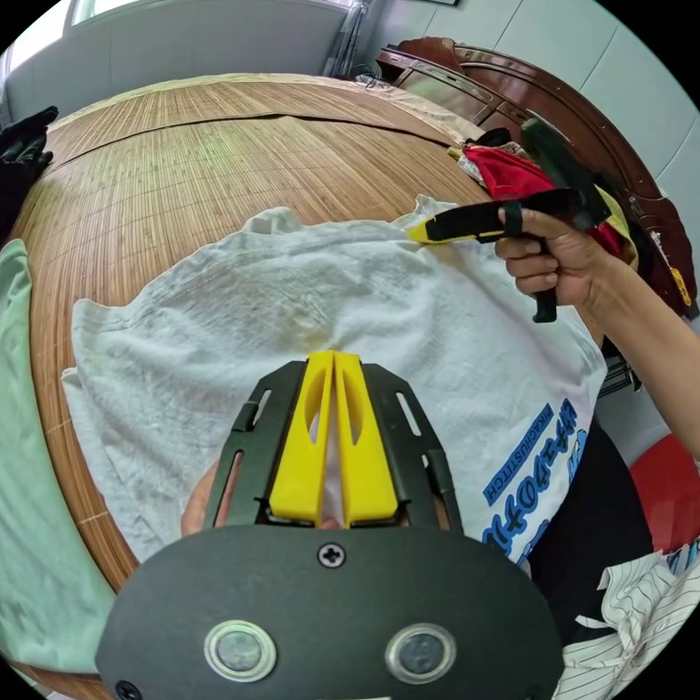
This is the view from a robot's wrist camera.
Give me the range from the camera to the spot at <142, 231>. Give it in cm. 21.0
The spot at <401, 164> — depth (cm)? 48.6
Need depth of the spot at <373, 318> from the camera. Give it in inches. 9.3
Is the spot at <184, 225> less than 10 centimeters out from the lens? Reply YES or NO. NO
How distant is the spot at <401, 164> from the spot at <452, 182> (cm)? 15.3
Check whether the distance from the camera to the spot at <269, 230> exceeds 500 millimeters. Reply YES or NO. NO
